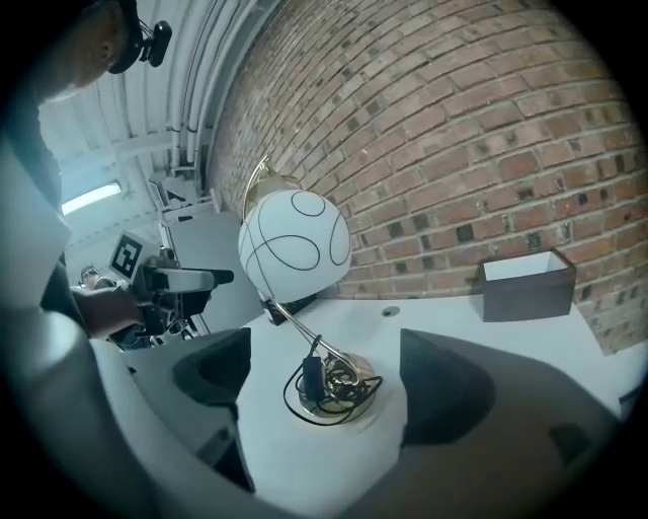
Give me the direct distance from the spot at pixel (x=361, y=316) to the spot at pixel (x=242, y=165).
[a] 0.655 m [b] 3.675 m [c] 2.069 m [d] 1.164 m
[d] 1.164 m

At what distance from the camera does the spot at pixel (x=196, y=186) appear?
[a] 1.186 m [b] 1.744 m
[b] 1.744 m

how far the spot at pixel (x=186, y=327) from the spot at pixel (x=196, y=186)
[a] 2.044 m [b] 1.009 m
[a] 2.044 m

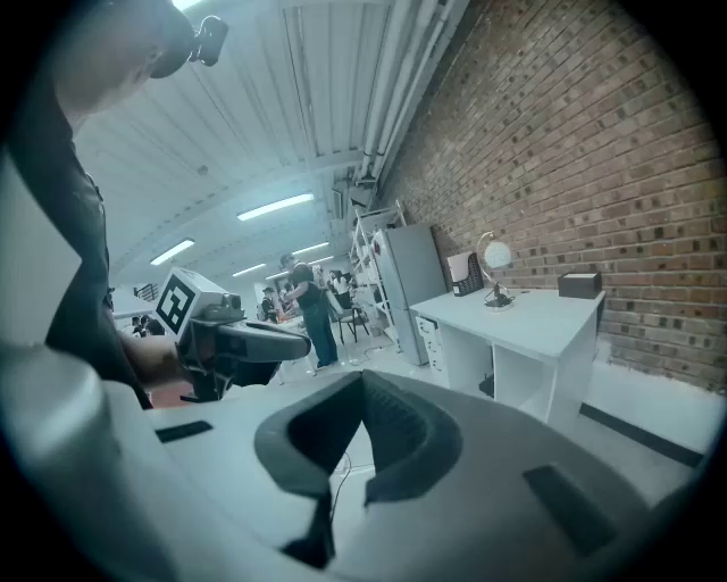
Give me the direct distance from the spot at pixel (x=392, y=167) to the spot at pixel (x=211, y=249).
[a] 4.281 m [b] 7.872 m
[a] 4.281 m

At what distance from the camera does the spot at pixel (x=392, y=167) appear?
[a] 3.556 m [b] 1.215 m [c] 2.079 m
[c] 2.079 m

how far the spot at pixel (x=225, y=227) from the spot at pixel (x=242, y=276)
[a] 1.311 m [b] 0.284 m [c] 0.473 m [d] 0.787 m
[a] 1.311 m

